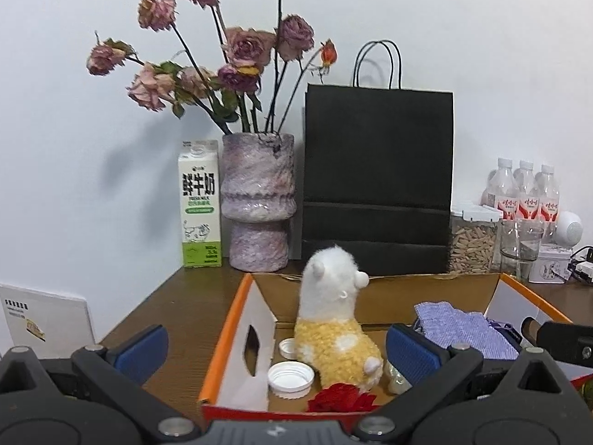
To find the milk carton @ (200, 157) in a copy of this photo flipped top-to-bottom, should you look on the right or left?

left

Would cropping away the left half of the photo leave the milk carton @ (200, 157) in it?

no

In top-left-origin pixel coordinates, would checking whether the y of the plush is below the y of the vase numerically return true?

no

